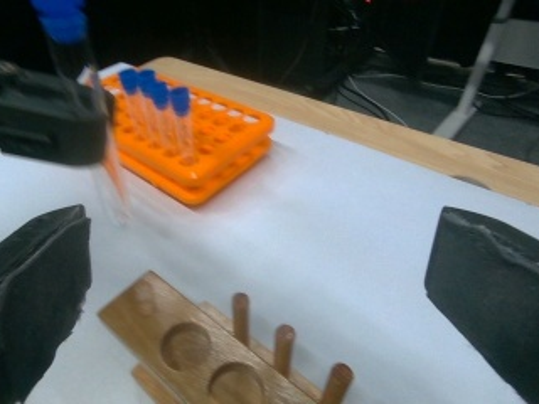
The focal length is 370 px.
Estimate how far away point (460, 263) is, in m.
0.076
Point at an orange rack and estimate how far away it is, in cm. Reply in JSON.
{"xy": [231, 130], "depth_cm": 36.8}
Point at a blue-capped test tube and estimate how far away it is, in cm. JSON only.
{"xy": [179, 95], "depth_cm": 28.0}
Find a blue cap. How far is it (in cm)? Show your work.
Position in the image: (63, 19)
Endpoints: (41, 21), (86, 21)
Size in the image = 86 − 41 = 45 px
Real size ≈ 1.5 cm
Distance from the camera = focal length × real size ÷ size in the image = 370 × 1.5 ÷ 45 = 12.3 cm
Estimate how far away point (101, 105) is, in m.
0.137
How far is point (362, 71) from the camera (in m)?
1.945
